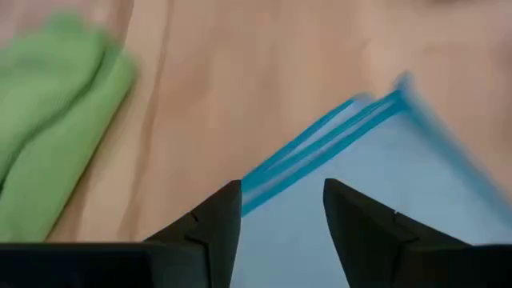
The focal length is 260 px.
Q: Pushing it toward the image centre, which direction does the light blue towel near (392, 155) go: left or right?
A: left
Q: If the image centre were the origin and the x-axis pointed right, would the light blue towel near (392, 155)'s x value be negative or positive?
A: positive
